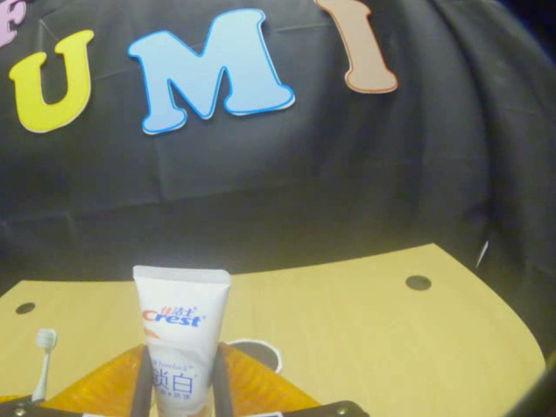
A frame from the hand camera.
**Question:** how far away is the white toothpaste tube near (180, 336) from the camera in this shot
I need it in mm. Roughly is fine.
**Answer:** 107 mm

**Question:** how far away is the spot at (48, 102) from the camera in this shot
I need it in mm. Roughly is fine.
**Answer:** 502 mm

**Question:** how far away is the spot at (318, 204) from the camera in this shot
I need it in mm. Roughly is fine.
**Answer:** 636 mm

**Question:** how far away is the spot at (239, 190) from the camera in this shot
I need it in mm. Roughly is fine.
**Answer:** 609 mm

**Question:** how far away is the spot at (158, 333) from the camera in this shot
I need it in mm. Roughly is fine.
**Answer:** 105 mm

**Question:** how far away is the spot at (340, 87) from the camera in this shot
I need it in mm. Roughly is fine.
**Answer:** 581 mm

